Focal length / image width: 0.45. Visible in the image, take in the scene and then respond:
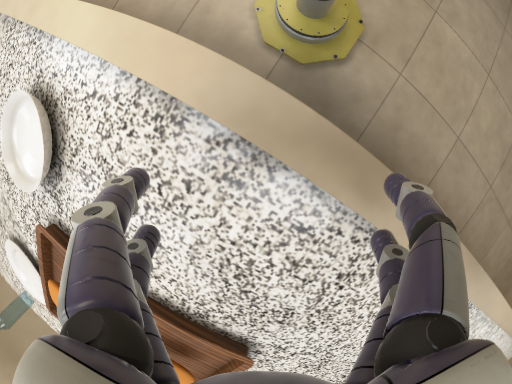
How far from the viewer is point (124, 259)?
0.085 meters

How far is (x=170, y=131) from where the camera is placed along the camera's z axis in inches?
11.41

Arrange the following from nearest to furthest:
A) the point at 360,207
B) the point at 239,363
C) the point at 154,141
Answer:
the point at 360,207
the point at 154,141
the point at 239,363

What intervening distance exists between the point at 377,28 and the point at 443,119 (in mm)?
685

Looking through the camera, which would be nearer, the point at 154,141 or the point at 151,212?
the point at 154,141

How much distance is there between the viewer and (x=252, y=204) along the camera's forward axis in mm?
314

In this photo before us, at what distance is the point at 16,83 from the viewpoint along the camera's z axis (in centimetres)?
27.3

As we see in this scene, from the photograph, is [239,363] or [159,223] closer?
[159,223]

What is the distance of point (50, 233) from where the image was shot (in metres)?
0.334

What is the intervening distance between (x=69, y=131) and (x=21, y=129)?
0.174 meters

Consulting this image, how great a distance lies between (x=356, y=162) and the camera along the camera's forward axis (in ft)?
0.827

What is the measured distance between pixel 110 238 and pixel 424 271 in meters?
0.127

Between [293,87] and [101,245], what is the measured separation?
4.010 feet

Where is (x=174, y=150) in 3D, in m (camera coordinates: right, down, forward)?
(-0.111, -0.056, 0.298)

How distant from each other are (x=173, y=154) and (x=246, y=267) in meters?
0.203

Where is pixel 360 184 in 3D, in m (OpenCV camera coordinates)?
(0.126, -0.009, 0.260)

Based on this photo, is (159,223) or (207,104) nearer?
(207,104)

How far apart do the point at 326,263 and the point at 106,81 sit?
43.8 centimetres

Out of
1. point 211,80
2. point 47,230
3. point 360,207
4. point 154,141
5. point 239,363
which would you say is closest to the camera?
point 211,80

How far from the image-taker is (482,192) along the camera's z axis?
117.5cm

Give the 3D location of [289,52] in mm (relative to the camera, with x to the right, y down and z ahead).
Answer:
(170, -708, 1024)

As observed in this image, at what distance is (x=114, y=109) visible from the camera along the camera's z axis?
11.20 inches

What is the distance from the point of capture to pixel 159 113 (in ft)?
0.927
